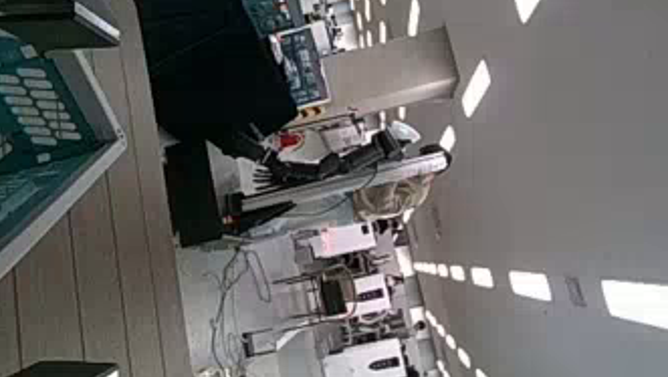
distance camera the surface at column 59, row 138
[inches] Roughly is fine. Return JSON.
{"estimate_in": 15}

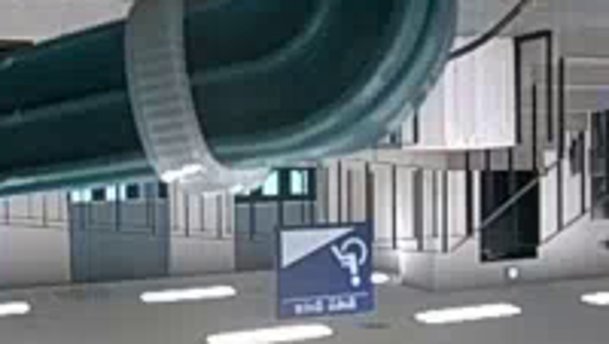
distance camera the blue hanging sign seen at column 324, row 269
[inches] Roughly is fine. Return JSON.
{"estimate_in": 154}

